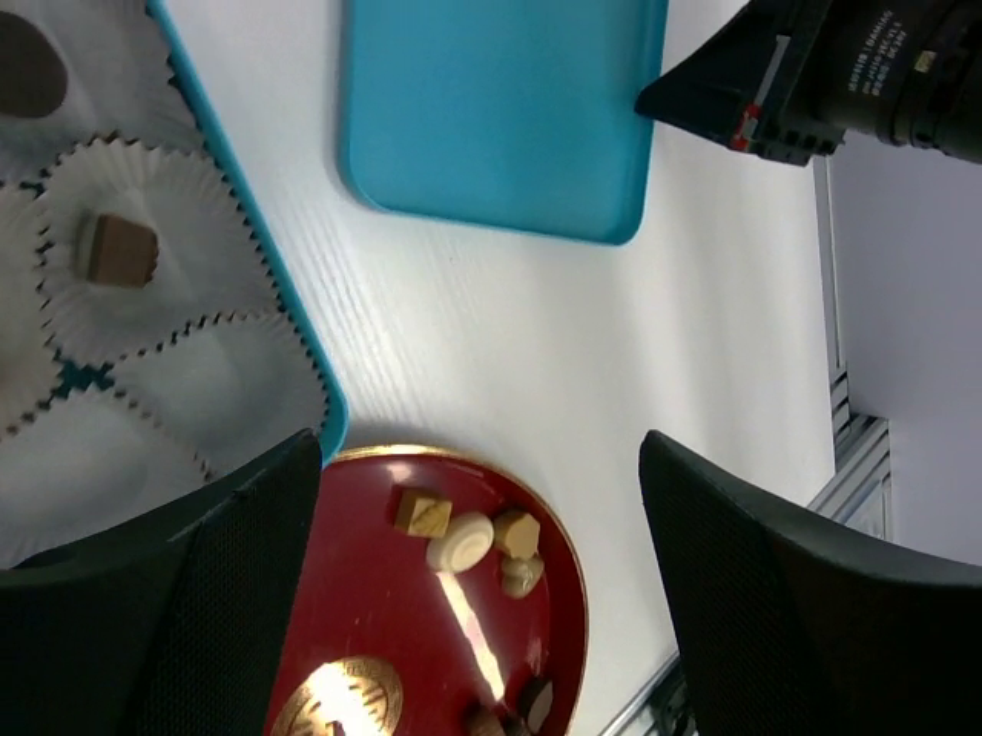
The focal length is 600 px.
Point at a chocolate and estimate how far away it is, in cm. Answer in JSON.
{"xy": [117, 256], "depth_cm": 19.8}
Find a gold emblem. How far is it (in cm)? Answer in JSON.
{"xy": [353, 693], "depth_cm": 30.3}
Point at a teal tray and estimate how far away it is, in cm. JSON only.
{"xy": [488, 111], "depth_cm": 29.5}
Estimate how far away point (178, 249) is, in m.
0.220
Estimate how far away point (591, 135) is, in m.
0.336
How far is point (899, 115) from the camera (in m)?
0.241
